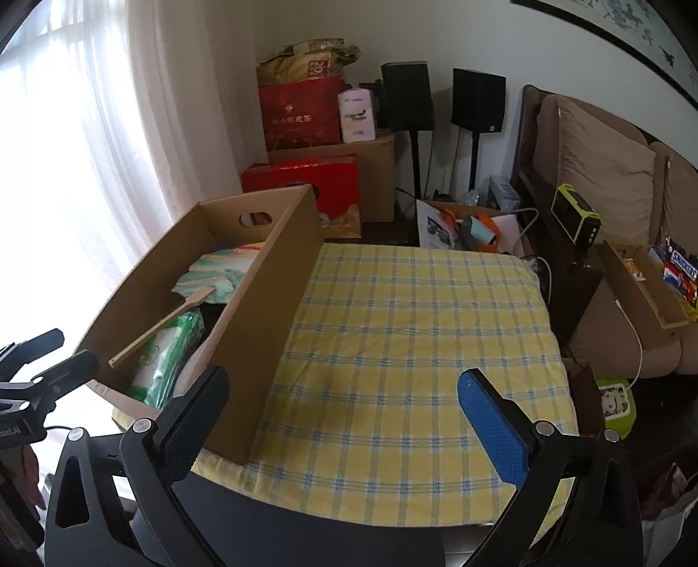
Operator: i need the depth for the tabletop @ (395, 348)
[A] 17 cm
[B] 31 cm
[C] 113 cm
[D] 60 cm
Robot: B
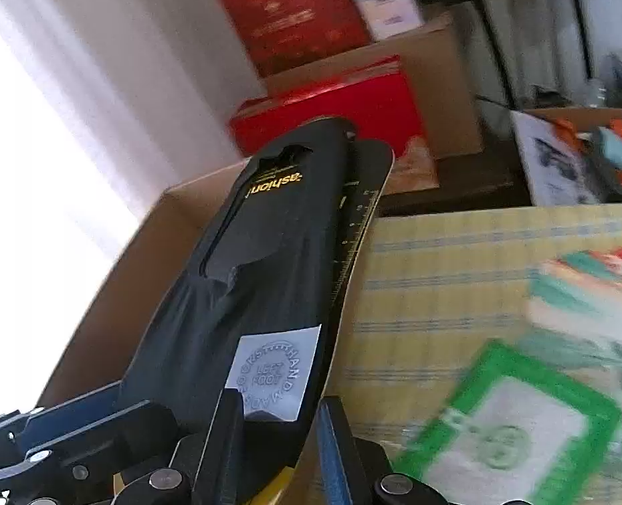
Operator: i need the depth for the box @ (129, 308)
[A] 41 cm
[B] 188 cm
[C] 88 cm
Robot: A
